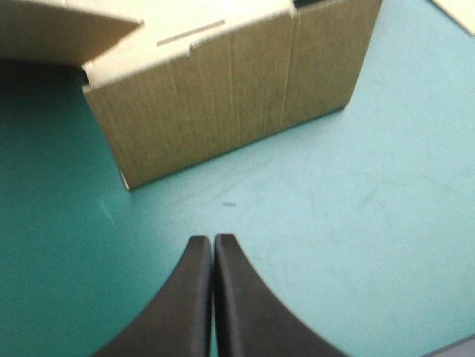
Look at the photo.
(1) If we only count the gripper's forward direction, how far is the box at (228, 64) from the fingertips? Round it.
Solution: That'd be 12 centimetres.
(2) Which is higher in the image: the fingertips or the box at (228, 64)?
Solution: In the image, the box at (228, 64) appears higher than the fingertips.
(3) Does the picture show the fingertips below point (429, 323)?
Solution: No.
